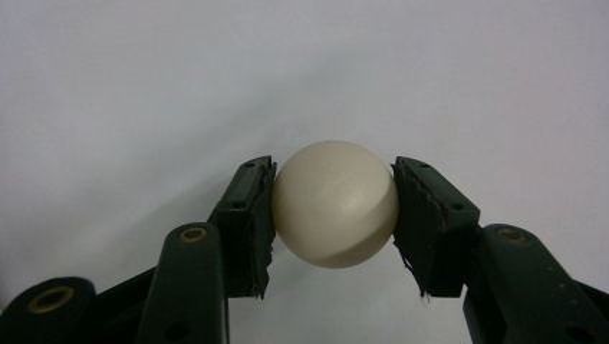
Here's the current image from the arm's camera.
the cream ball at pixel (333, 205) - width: 3 centimeters
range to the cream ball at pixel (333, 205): 8 centimeters
